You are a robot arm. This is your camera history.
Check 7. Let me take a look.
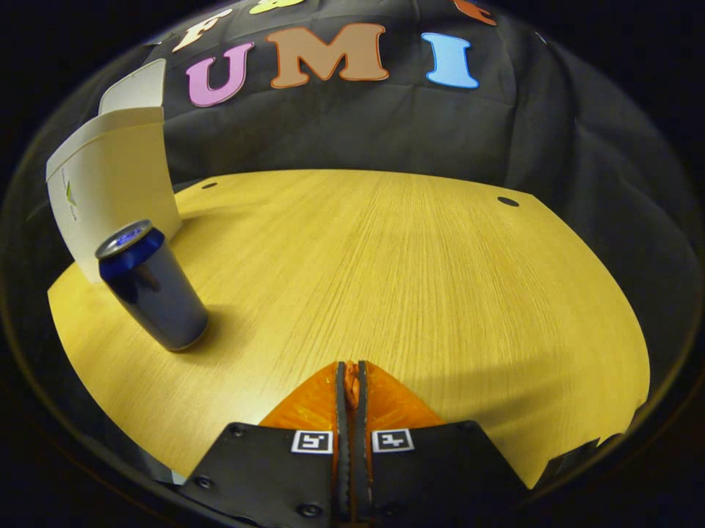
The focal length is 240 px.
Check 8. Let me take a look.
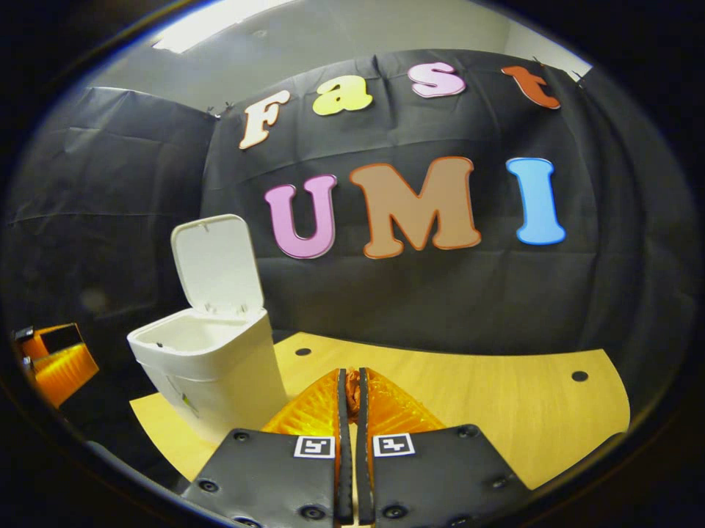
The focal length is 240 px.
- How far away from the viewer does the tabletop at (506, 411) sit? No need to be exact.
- Approx. 33 centimetres.
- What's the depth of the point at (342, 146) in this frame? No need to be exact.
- Approx. 76 centimetres.
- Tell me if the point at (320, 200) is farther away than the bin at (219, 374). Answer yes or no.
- Yes.
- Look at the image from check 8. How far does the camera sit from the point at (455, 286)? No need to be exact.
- Approx. 66 centimetres.
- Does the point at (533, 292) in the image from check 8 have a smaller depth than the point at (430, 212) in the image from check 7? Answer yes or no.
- No.
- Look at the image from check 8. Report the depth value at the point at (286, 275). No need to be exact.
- Approx. 88 centimetres.
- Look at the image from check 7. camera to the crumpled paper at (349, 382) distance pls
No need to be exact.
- Approx. 12 centimetres.
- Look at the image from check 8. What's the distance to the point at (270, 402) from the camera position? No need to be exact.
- Approx. 31 centimetres.
